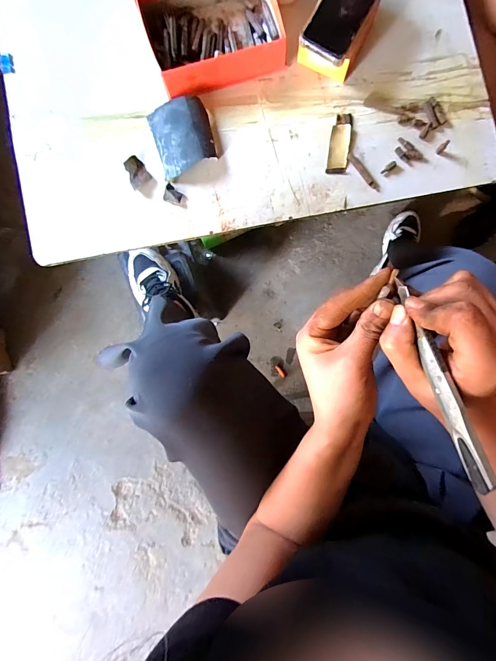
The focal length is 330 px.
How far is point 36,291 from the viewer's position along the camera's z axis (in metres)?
1.041

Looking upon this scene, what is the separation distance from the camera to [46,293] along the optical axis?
1.038m

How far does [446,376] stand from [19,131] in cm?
69.0

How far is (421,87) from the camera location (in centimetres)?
52.4

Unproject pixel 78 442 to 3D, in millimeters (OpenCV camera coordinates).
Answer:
(-478, 317, 989)

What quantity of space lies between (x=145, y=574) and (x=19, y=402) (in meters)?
0.596

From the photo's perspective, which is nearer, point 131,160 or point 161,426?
point 161,426

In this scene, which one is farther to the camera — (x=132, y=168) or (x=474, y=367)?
(x=132, y=168)

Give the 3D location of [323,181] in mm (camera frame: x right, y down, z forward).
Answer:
(129, -250, 529)

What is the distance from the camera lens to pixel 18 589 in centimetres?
98.9

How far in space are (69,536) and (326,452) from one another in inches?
40.70

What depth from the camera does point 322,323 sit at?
0.852ft

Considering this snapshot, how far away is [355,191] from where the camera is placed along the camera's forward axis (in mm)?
525

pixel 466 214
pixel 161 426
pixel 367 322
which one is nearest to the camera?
pixel 367 322

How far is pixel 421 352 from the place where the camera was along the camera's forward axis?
0.214 metres

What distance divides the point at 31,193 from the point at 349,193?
0.511m

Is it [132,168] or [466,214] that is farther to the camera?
[466,214]

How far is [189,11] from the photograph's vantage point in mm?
530

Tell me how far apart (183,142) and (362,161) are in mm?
292

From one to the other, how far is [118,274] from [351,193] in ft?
2.266

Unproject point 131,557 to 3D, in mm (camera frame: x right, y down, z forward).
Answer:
(-322, 640, 972)

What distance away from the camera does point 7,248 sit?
1.183m

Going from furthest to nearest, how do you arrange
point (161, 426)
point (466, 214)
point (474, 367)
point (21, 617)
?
point (21, 617) → point (466, 214) → point (161, 426) → point (474, 367)
